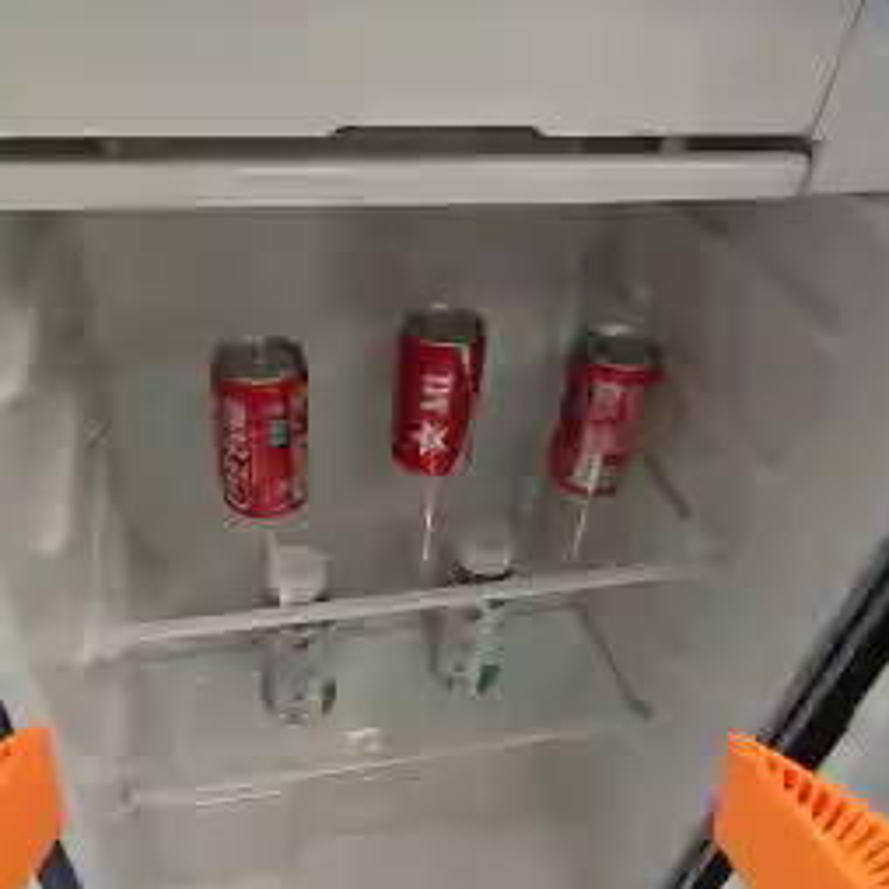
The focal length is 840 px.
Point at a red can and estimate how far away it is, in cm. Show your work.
Position in the image: (260, 376)
Edges: (259, 337), (259, 516)
Size in pixels = 516 - 337 = 179 px
Physical size ~ 11.1 cm
Distance = focal length * physical size / size in pixels = 840 * 11.1 / 179 = 52.1 cm
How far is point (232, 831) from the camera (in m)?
0.713
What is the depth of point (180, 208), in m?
0.321
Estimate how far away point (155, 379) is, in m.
0.647
